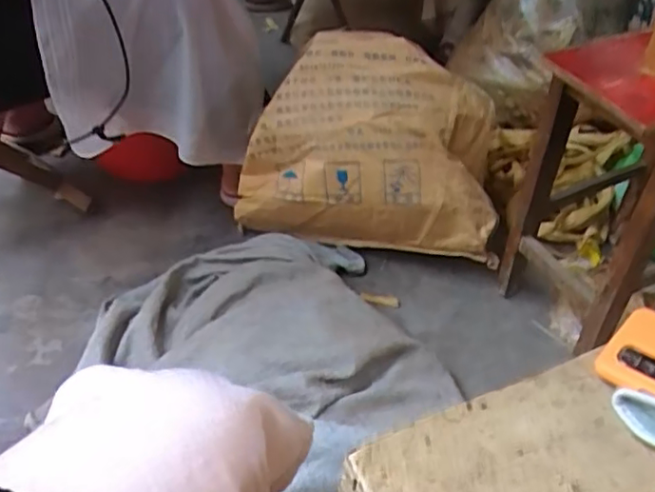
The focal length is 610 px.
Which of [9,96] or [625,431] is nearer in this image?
[625,431]

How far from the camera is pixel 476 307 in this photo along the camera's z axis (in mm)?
1049

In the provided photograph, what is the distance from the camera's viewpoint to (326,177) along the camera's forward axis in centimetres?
99.1

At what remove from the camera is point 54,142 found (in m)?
1.252

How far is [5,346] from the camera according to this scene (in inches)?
37.56

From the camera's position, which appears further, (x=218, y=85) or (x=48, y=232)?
(x=48, y=232)

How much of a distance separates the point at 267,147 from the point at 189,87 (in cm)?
16.9

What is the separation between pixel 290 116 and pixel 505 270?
44.4 centimetres

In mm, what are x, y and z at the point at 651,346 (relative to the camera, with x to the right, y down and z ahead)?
(212, 66, 386)

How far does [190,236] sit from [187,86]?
274mm

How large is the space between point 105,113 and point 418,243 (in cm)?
54.6

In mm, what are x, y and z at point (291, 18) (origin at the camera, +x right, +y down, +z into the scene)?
(-110, -706, 1910)

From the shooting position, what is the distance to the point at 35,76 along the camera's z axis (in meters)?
0.883

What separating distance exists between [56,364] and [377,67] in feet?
2.251

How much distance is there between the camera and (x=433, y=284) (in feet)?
3.494

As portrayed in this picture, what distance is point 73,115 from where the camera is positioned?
36.60 inches

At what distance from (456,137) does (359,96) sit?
179 millimetres

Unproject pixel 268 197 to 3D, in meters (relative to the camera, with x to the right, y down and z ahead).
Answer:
(-0.098, -0.082, 1.038)

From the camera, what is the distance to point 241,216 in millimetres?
1110

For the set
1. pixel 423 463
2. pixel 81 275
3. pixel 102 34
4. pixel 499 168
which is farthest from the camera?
pixel 499 168

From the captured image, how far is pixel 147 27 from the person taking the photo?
3.067 ft

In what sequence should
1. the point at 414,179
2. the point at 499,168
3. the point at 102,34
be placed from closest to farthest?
the point at 102,34, the point at 414,179, the point at 499,168

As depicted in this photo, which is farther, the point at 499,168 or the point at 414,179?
the point at 499,168
